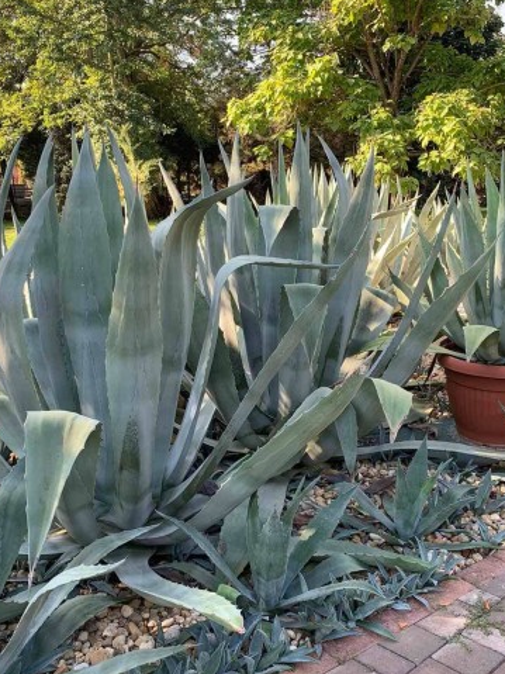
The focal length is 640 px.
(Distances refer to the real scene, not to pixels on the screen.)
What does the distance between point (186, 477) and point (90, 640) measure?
532 millimetres

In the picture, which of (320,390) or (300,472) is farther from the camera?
(300,472)

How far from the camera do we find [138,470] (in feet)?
5.47

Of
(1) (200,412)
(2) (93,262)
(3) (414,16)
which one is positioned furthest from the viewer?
(3) (414,16)

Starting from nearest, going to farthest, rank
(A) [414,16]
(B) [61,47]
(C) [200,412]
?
(C) [200,412] < (A) [414,16] < (B) [61,47]

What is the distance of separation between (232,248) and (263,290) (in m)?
0.22

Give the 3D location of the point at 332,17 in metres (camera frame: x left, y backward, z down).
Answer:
(-1.14, -9.18, -4.53)

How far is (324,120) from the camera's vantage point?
31.4ft

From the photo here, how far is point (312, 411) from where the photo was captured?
158cm

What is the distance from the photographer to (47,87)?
51.3 ft

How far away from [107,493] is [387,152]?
765 cm

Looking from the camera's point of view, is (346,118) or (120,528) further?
(346,118)

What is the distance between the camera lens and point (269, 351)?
2.37 meters

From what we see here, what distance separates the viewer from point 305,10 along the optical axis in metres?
9.87

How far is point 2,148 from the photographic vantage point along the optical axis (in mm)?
17217

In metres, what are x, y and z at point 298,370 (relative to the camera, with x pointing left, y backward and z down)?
(-0.16, -2.20, 0.12)

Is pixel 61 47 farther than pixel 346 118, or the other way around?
pixel 61 47

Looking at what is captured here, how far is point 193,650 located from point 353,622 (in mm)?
435

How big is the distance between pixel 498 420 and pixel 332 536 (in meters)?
1.13

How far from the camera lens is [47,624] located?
1509mm

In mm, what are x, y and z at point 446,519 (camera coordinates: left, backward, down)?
(-659, -2154, 622)

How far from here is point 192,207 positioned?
1.49 m

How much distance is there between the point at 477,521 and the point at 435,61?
8988mm
